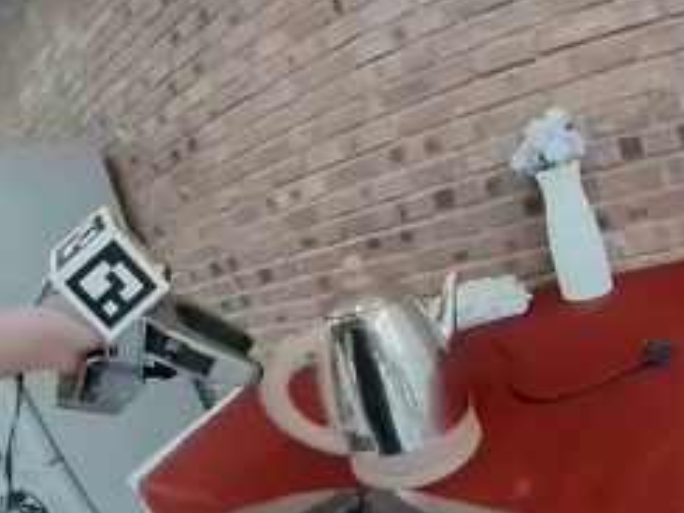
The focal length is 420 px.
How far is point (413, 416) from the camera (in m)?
0.422
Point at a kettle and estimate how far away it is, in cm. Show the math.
Pixel: (396, 402)
Edges: (258, 391), (450, 362)
Span in the image = sqrt((450 - 258)**2 + (391 - 362)**2) = 194 px
True span ~ 20.3 cm
Distance from the camera = focal length * true span / span in the image = 420 * 20.3 / 194 = 43.9 cm
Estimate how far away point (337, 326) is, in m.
0.428
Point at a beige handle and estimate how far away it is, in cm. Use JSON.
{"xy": [278, 371], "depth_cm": 42.6}
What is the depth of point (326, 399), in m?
0.449
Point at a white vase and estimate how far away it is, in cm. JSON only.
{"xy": [576, 248], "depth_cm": 69.3}
